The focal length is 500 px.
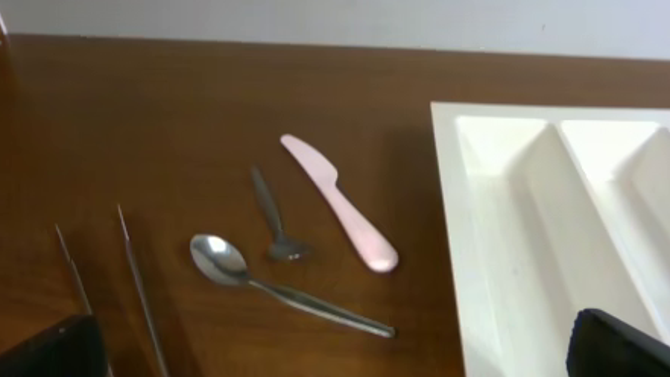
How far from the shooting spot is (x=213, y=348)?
0.923ft

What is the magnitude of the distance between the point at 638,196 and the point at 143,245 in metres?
0.367

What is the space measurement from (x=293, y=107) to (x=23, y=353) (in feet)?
1.405

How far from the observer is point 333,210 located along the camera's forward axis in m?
0.370

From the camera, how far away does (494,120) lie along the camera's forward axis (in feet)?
1.211

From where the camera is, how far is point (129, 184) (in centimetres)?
40.0

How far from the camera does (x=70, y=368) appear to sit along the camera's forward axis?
0.282 ft

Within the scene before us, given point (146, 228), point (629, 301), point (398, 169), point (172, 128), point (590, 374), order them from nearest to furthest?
point (590, 374) → point (629, 301) → point (146, 228) → point (398, 169) → point (172, 128)

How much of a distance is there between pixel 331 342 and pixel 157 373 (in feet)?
0.314

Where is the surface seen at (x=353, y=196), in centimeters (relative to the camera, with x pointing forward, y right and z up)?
(38.1, 1.4, -0.6)

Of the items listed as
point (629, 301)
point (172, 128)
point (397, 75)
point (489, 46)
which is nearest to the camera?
point (629, 301)

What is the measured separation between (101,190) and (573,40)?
1.713 ft

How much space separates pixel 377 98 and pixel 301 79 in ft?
0.299

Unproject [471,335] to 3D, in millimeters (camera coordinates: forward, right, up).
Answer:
(226, 62, -66)

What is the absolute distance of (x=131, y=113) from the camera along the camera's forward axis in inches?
19.19

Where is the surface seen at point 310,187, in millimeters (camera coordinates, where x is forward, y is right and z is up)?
(391, -19, 1)

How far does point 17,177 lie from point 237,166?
0.600 feet

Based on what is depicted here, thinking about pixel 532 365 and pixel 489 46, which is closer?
pixel 532 365

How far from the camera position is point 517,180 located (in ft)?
1.276

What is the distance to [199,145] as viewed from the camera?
0.441 metres

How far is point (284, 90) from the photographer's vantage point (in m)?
0.518

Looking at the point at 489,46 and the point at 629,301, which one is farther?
the point at 489,46

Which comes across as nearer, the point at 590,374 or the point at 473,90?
the point at 590,374
